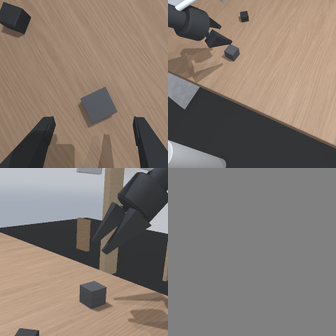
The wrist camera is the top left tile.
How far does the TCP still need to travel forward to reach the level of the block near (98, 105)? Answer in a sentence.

The forward distance from the fingertips along the gripper's axis to the block near (98, 105) is 0.066 meters.

